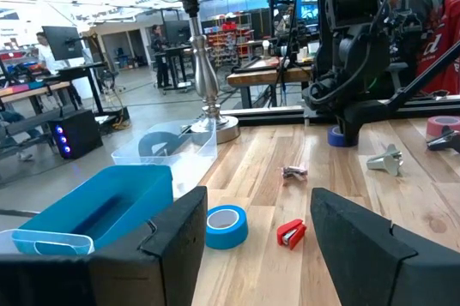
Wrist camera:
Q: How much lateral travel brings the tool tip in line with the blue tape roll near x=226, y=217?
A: It's 2.3 centimetres to the left.
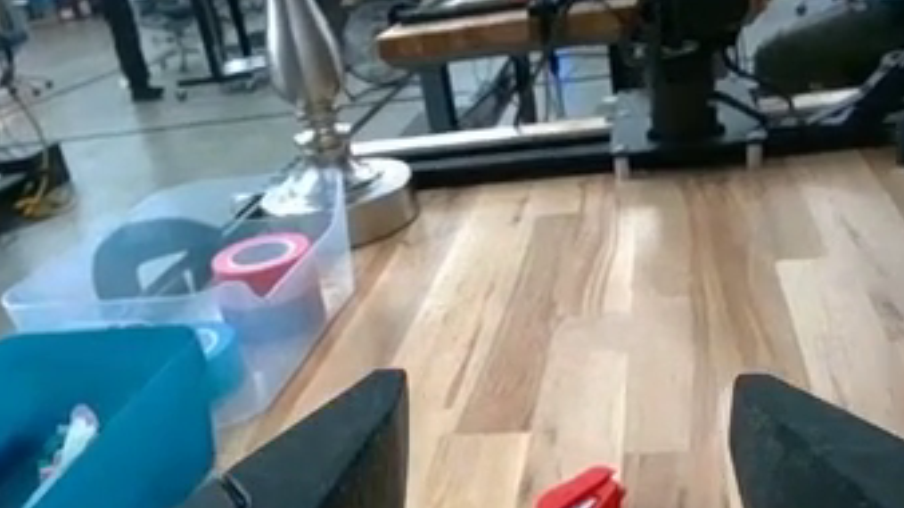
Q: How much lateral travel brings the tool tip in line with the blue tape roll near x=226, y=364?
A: It's 15.6 centimetres to the left.
